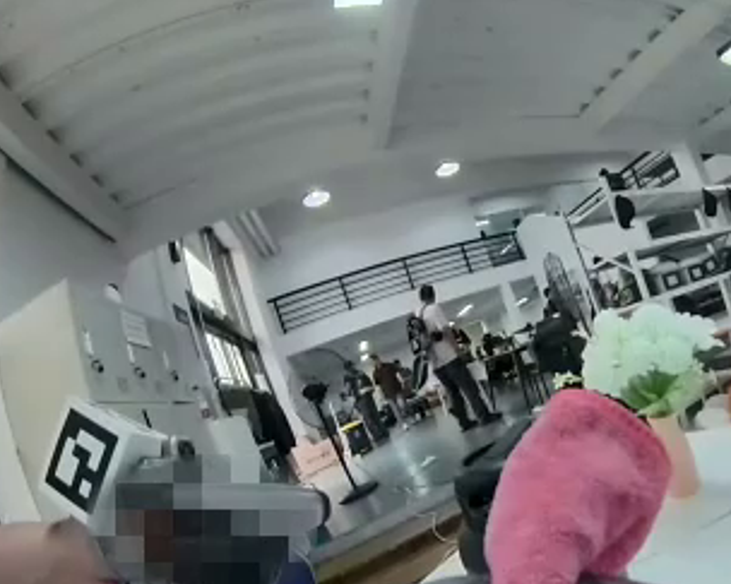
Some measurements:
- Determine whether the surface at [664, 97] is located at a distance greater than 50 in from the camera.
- yes
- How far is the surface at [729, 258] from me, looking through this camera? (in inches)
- Depth: 90.2 in.
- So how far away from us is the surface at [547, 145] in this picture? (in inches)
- About 120.1 in from the camera.
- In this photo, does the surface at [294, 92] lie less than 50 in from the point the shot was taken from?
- no
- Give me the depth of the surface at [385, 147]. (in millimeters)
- About 2844 mm.
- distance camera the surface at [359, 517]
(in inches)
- I'd estimate 103.2 in.
